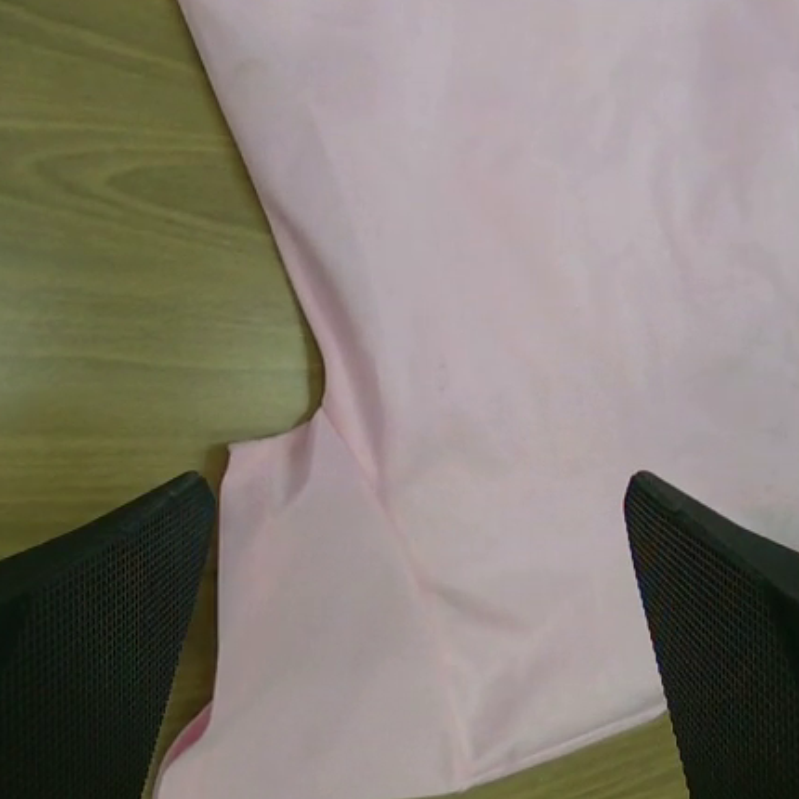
Distance from the fingertips to the pink cloth seen at (x=595, y=231): 10.6 in.
